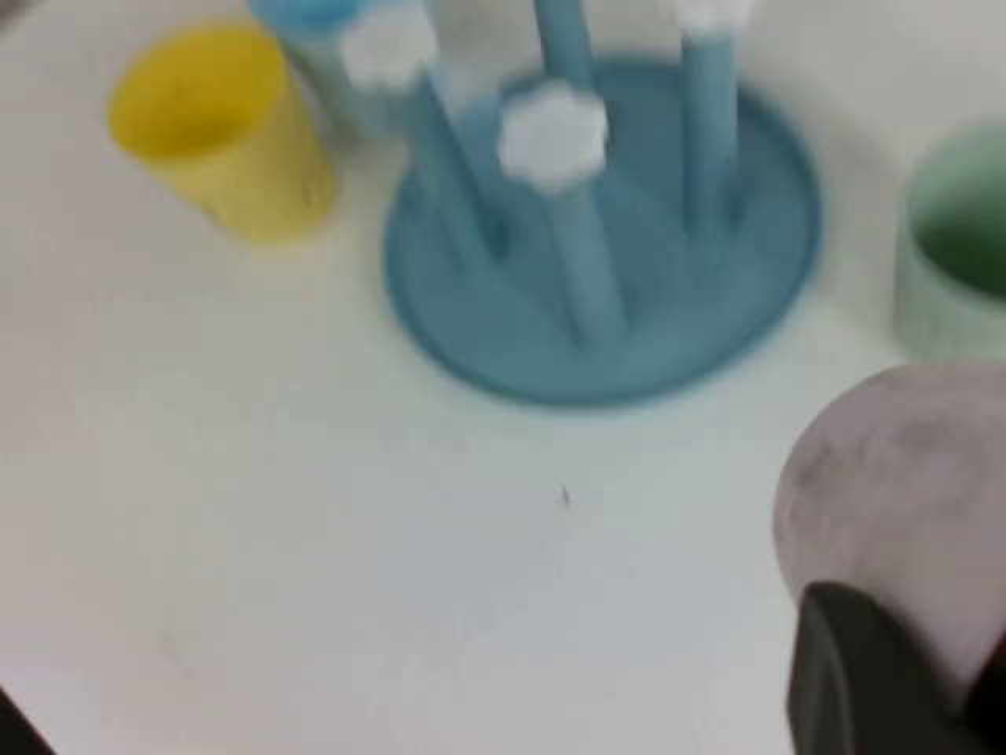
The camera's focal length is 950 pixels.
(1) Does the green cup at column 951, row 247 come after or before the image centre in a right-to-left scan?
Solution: Before
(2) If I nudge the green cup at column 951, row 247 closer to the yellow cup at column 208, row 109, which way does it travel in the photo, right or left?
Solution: Left
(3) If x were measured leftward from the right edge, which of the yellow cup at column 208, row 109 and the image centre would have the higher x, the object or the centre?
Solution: The object
